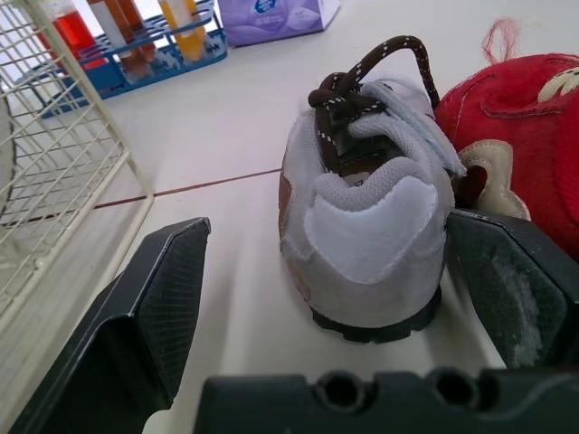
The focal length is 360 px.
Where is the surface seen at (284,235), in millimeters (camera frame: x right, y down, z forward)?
(-2, 5, 107)

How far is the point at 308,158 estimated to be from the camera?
10.1 cm

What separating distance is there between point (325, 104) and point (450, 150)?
3.9cm

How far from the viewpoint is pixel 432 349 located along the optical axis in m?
0.102

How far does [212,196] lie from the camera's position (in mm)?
191

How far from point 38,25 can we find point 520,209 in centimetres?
21.8

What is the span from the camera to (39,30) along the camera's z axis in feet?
0.548

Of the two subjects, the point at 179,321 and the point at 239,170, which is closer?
the point at 179,321

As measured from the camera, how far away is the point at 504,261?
0.074 meters

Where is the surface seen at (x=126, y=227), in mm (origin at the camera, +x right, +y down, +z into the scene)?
(-90, 5, 193)

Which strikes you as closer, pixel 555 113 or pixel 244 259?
pixel 555 113

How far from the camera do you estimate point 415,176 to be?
0.089m

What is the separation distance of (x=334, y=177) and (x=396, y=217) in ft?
0.062

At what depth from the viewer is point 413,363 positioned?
0.100m

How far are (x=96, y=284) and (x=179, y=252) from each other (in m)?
0.109

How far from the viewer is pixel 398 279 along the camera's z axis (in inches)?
3.86

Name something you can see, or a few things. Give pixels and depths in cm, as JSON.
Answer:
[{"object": "small grey shoe", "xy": [362, 235], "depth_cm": 9.0}]

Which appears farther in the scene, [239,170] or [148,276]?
[239,170]
